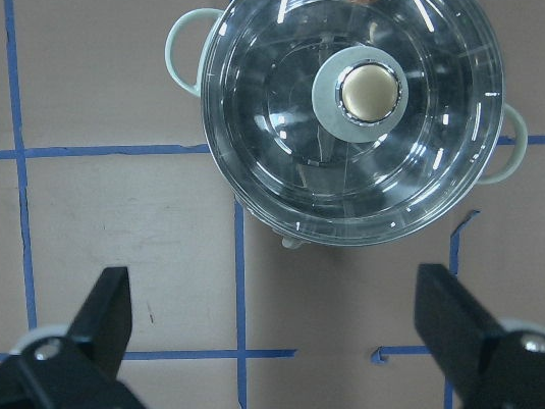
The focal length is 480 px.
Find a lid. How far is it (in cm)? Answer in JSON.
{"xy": [352, 71], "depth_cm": 31.8}
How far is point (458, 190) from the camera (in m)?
0.381
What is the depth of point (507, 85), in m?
0.507
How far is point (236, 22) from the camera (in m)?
0.380
